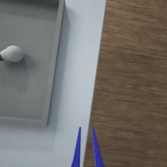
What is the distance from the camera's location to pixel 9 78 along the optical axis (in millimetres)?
169

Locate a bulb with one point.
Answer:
[11,54]

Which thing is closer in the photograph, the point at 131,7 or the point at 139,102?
the point at 139,102

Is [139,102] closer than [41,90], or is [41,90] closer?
[41,90]

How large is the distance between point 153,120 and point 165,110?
120 millimetres

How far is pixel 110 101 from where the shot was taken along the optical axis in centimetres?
79.9

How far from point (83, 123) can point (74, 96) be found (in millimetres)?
48

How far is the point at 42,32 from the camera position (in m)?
0.18

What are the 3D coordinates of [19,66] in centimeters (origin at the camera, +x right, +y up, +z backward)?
(-10.3, 2.7, -17.2)

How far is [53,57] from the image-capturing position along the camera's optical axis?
0.16 meters

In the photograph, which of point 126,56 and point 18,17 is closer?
point 18,17

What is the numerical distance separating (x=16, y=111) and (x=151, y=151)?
3.222 ft

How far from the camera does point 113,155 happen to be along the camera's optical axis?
76.8 cm

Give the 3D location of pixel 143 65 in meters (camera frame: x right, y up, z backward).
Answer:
(0.476, 0.142, -0.844)

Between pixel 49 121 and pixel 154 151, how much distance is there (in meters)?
0.96

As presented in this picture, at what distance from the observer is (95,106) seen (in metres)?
0.79

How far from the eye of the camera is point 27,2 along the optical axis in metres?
0.18

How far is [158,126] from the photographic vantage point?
31.97 inches
